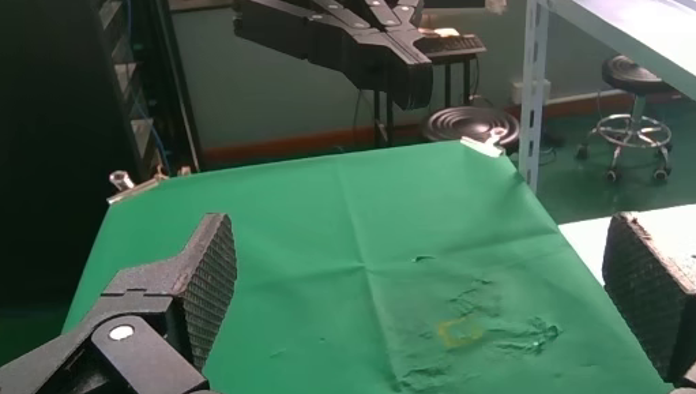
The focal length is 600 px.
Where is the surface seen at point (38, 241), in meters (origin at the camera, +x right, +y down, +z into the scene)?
(-0.993, 0.145, 1.977)

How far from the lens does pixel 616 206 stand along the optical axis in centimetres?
233.3

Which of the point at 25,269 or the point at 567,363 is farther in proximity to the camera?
the point at 25,269

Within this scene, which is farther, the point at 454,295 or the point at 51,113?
the point at 51,113

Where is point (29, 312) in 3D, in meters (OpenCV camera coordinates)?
(-1.082, 0.394, 2.089)

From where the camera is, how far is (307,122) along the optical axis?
115.57 inches

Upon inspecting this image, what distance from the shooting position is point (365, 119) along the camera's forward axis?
9.712 ft

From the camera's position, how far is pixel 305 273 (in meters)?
0.720

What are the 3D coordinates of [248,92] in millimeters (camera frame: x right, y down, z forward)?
(-458, -489, 2807)

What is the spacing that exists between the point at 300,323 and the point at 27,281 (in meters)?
1.726

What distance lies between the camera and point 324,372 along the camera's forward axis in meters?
0.592

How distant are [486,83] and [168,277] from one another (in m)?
2.863

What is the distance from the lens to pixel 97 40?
169.5 cm

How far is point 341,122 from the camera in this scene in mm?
2959

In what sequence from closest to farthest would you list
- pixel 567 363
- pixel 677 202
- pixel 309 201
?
pixel 567 363
pixel 309 201
pixel 677 202

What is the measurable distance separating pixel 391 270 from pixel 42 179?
152.7 centimetres

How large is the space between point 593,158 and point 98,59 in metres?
2.058

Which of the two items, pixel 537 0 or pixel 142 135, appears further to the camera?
pixel 142 135

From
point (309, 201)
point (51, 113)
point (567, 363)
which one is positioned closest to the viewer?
point (567, 363)

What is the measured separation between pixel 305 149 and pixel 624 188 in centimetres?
150.1

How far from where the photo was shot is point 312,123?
2.940 meters

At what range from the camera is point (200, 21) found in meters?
2.599

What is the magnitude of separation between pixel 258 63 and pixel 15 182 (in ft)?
3.937
